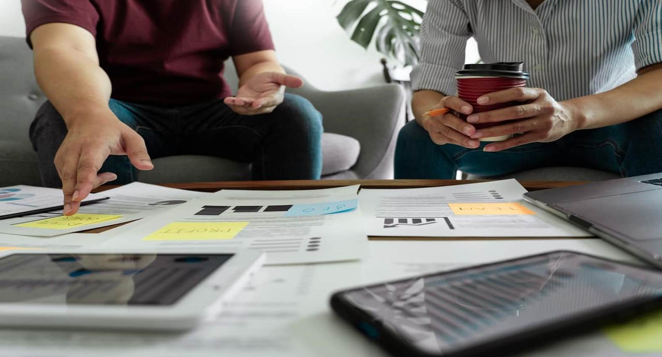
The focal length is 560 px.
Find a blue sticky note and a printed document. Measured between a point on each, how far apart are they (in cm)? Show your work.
Blue sticky note: at (322, 208), depth ≈ 50.3 cm
Printed document: at (261, 225), depth ≈ 45.0 cm
Difference across the image ≈ 5.0 cm
Depth difference = 50.3 - 45.0 = 5.3 cm
Total distance = sqrt(difference across the image^2 + depth difference^2) = sqrt(5.0^2 + 5.3^2) = 7.3 cm
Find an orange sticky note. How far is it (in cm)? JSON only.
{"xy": [490, 208], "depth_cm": 47.5}
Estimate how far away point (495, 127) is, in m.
0.536
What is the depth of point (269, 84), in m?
0.739
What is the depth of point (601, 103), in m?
0.634
